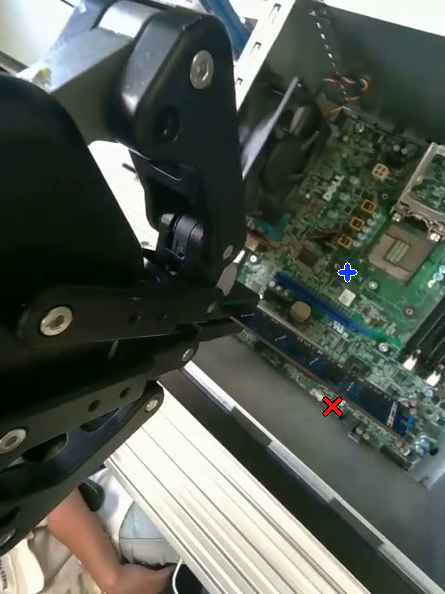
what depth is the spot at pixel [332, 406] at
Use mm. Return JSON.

{"result_mm": 355}

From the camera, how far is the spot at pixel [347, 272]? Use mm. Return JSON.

{"result_mm": 349}

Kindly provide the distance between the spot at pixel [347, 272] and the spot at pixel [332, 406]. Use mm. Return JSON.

{"result_mm": 130}

